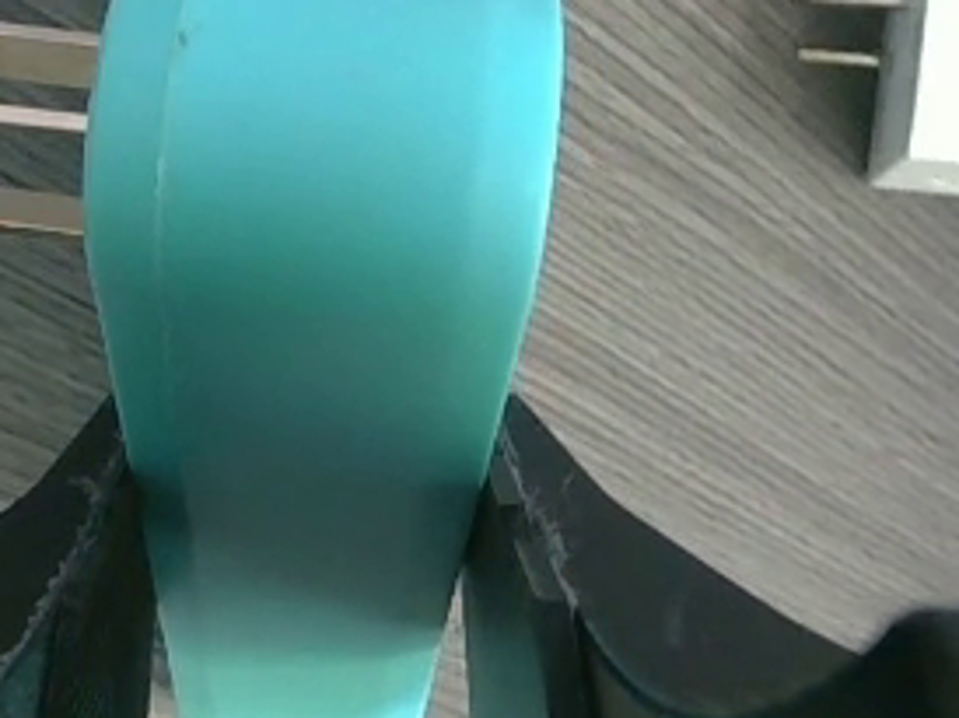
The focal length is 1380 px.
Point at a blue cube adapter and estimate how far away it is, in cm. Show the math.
Pixel: (323, 134)
Edges: (85, 180), (543, 241)
Apparent size = sqrt((543 - 85)^2 + (241 - 180)^2) = 462 px
True size: about 3.0 cm
Distance = focal length * true size / apparent size = 1380 * 3.0 / 462 = 9.0 cm
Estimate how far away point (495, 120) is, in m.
0.086
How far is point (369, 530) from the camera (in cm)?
11.5
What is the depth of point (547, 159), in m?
0.088
